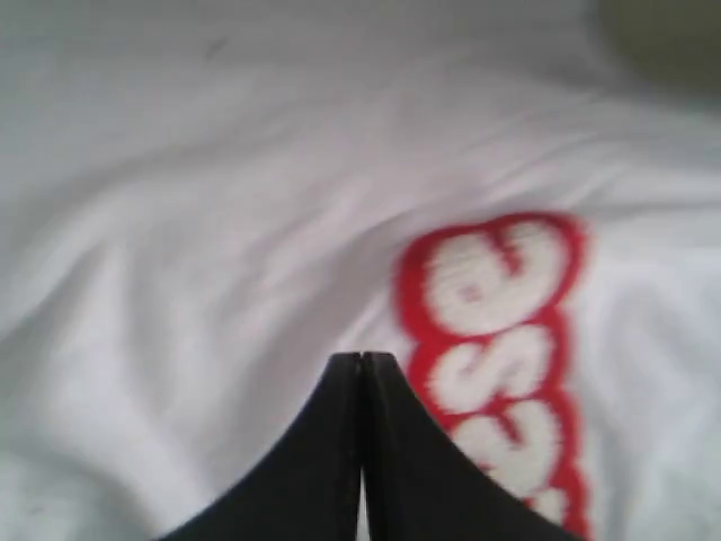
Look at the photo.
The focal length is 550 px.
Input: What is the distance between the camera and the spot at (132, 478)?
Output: 195 mm
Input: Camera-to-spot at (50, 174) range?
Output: 180 mm
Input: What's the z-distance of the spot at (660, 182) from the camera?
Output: 222 mm
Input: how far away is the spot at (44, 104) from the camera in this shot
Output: 178 mm
